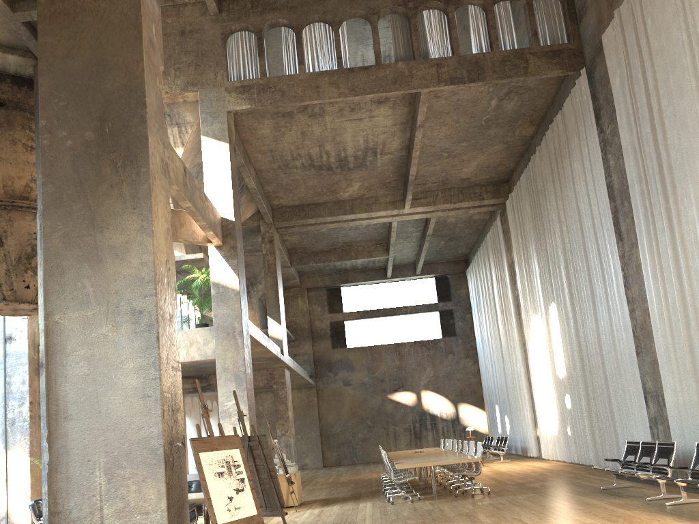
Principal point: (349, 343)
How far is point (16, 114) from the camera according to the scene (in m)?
7.74

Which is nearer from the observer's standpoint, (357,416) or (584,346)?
(584,346)

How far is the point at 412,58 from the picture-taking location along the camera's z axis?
45.0 ft

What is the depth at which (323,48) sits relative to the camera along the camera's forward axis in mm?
13876

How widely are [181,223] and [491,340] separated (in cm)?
1584

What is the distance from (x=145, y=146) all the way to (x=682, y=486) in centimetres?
816

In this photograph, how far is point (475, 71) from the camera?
1327 centimetres

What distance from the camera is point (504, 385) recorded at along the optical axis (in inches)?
910

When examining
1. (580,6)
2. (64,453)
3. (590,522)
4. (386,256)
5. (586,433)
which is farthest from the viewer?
(386,256)

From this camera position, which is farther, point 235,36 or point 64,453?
point 235,36

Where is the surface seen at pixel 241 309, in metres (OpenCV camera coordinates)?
(-2.29, -0.71, 12.68)

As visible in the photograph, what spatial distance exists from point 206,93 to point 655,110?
916 cm

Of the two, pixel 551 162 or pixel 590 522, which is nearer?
pixel 590 522

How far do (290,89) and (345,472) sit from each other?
47.6 feet

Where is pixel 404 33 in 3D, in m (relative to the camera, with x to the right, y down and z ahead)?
(1.27, -7.14, 13.84)

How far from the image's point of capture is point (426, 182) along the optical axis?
19.8 metres

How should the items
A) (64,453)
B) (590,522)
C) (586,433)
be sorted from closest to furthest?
(64,453)
(590,522)
(586,433)

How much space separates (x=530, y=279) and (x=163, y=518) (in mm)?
15345

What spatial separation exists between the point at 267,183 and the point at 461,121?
621 cm

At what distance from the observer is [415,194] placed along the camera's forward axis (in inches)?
808

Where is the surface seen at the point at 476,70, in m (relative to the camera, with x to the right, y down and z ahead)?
(2.80, -6.03, 13.26)

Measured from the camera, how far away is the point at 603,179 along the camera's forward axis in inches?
494

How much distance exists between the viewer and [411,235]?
2509 centimetres
